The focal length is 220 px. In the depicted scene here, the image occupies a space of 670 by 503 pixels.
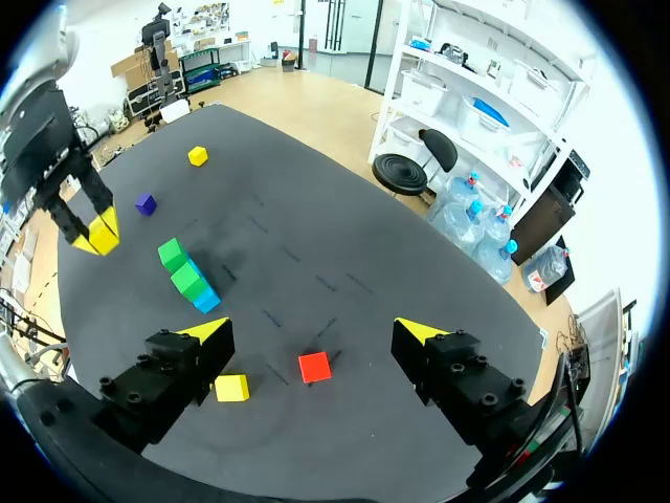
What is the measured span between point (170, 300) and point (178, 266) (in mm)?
61

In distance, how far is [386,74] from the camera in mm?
2404

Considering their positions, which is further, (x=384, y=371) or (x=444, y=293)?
(x=444, y=293)

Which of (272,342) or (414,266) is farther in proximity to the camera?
(414,266)

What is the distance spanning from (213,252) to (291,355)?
18.8 centimetres

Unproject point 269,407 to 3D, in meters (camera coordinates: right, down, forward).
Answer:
(-0.059, 0.190, 0.201)

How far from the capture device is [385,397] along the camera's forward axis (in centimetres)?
21.5

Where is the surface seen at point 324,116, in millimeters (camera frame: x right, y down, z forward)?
(36, -1328, 2044)

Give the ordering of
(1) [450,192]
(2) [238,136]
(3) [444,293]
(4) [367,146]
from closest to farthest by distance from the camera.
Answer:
(3) [444,293] < (2) [238,136] < (1) [450,192] < (4) [367,146]

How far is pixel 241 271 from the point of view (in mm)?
293

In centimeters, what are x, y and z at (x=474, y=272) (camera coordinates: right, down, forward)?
(27.4, 5.2, 32.2)

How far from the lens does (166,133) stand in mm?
498

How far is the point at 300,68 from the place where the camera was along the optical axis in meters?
3.06

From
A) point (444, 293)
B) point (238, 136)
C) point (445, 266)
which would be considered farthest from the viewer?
point (238, 136)

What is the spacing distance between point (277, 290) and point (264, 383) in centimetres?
12.2

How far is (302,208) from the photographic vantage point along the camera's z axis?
1.196ft

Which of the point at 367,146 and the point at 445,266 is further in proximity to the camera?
the point at 367,146

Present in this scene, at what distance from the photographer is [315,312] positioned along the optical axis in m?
0.27

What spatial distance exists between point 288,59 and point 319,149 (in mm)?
2722

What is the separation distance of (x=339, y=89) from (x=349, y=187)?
3.06 m

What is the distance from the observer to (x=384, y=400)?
0.699ft

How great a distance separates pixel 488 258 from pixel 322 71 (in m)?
3.73

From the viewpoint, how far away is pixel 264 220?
34.5cm
